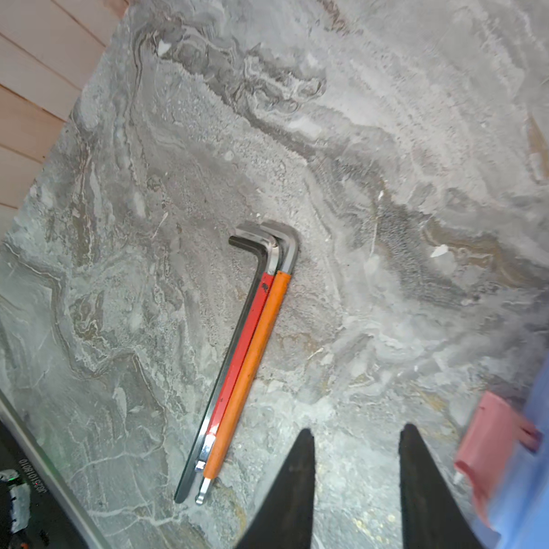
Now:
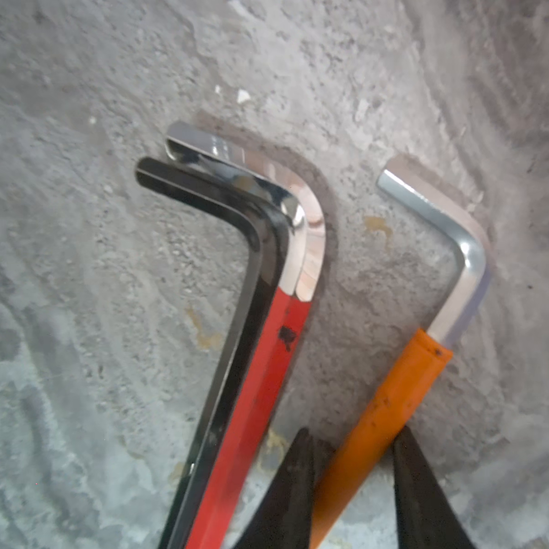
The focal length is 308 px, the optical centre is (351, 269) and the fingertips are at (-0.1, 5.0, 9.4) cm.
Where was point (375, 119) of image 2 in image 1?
[296, 216]
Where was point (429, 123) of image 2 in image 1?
[312, 215]
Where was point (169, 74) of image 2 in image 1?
[238, 211]
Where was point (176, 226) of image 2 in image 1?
[235, 257]
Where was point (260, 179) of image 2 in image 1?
[261, 238]
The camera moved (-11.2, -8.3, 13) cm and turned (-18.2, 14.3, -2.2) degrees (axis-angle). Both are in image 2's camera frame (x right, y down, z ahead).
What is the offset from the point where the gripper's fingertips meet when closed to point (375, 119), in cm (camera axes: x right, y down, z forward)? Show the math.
Match in image 1: (296, 216)
Lens distortion: small
With the camera's turn undone = (296, 216) rotated by (18.2, -14.3, 2.2) degrees = (203, 91)
Shift in x = 203 - 375 = -172 px
Pixels from centre = 203 - 351 = -148 px
Depth = (focal length · move right - pixels from centre · move ahead) / shift = (308 · (-11.2) - (-148) · 13) / (-172) = (-3449.6 - (-1924)) / (-172) = -1525.6 / (-172) = 8.9 cm
Right of the camera ≈ 0.7 cm
Down from the camera ≈ -4.1 cm
Offset = (right, down, depth) - fingertips = (0.7, -4.1, 8.9) - (-0.1, 5.0, 9.4) = (0.8, -9.1, -0.5) cm
Between the fingers? no
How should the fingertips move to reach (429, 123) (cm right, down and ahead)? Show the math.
Match in image 1: (312, 215)
Lens distortion: small
With the camera's turn undone = (312, 215) rotated by (18.2, -14.3, 2.2) degrees = (223, 92)
Shift in x = 223 - 429 = -206 px
Pixels from centre = 223 - 351 = -128 px
Depth = (focal length · move right - pixels from centre · move ahead) / shift = (308 · (-11.2) - (-128) · 13) / (-206) = (-3449.6 - (-1664)) / (-206) = -1785.6 / (-206) = 8.7 cm
Right of the camera ≈ 2.2 cm
Down from the camera ≈ -3.9 cm
Offset = (right, down, depth) - fingertips = (2.2, -3.9, 8.7) - (-0.1, 5.0, 9.4) = (2.3, -8.9, -0.7) cm
Between the fingers? no
